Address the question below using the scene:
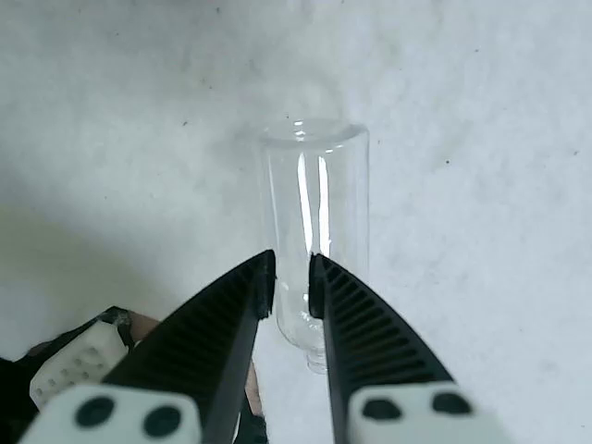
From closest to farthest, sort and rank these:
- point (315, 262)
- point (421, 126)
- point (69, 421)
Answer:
point (69, 421)
point (315, 262)
point (421, 126)

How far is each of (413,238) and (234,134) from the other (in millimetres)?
95

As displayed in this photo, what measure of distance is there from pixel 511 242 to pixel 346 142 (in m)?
0.095

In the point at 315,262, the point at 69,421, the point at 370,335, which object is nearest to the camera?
the point at 69,421

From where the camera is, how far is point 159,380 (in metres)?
0.085

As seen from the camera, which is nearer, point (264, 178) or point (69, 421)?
point (69, 421)

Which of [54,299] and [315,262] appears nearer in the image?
[315,262]

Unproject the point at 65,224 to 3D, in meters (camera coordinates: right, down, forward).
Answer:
(-0.109, 0.001, 0.192)

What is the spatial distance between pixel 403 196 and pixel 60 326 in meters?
0.183

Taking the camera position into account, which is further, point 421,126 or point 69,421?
point 421,126

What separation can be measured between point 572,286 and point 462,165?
9.0cm

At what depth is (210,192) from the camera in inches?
7.35

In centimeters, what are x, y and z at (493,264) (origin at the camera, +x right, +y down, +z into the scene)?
(9.2, 2.0, 20.4)

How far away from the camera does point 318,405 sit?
9.76 inches

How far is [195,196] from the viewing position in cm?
18.7

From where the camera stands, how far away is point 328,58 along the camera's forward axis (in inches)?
6.53

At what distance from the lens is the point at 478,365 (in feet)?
0.754

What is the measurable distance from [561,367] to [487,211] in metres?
0.110

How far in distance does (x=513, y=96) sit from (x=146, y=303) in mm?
194

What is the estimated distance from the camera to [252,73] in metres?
0.167

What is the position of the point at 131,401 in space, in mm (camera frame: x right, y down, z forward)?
(-31, 33, 76)

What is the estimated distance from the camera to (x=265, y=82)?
0.554ft

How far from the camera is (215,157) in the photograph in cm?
18.0
